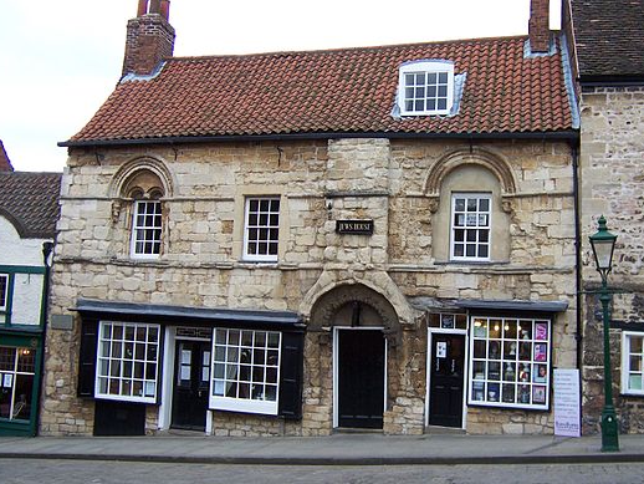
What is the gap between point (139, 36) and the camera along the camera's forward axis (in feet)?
68.4

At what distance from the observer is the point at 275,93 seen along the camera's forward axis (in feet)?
61.3

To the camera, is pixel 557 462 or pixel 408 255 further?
pixel 408 255

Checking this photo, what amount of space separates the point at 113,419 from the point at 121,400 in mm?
617

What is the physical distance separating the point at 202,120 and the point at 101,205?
10.5ft

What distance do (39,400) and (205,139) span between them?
24.5ft

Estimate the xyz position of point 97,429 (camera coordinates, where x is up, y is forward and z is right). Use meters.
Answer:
(-4.42, 17.95, -5.28)

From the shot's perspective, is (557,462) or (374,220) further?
(374,220)

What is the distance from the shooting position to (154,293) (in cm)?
1769

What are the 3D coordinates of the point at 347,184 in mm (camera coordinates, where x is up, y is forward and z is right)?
(1242, 16389, 554)

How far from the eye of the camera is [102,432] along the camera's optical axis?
58.7 feet

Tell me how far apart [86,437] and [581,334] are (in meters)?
11.4

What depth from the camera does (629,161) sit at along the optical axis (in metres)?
14.8

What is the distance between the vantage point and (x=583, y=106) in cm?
1509

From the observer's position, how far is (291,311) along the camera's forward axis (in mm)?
16561

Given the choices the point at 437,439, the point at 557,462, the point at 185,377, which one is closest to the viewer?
the point at 557,462

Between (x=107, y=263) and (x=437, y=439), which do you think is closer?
(x=437, y=439)

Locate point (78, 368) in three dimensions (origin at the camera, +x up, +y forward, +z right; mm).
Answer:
(-2995, 18009, -5741)

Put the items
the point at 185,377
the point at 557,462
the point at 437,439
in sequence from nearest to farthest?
the point at 557,462 < the point at 437,439 < the point at 185,377

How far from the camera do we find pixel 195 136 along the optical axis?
1747cm

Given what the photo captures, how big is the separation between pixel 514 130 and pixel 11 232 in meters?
12.5

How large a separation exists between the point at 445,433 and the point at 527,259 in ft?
13.0

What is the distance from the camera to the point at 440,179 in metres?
16.1
